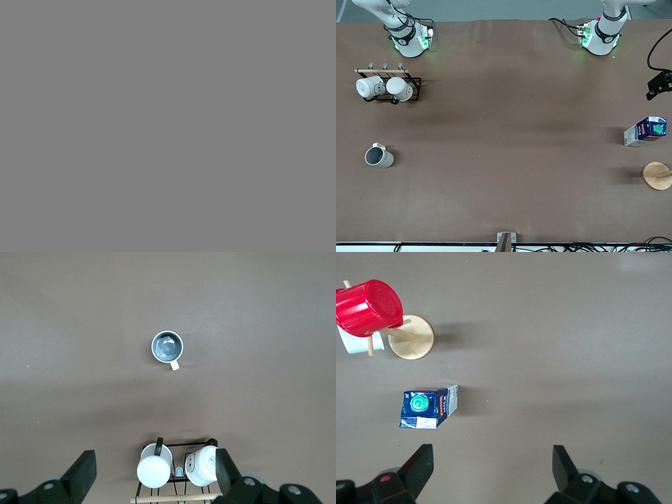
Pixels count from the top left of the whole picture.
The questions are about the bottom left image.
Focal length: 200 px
If the gripper moves 20 cm in the direction it points, is it still short of the cup @ (167, 347), or not?
yes

right shift needed to reach the cup @ (167, 347)?
yes

